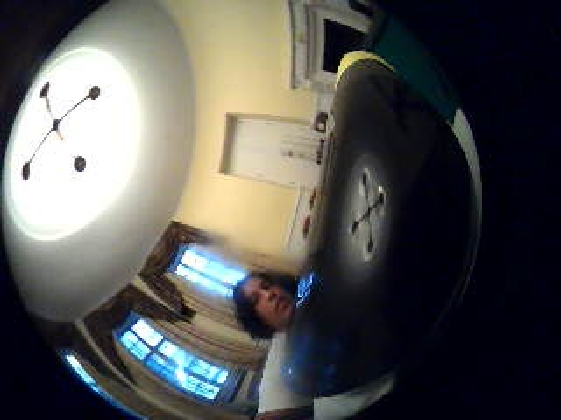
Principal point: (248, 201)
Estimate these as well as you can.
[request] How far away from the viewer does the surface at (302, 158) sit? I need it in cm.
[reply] 277.8 centimeters
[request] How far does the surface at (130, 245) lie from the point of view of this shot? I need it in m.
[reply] 2.151 meters
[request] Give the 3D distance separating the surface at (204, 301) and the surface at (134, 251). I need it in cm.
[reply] 181.6 centimeters
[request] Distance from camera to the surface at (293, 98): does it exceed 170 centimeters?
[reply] yes
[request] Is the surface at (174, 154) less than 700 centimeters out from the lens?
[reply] yes
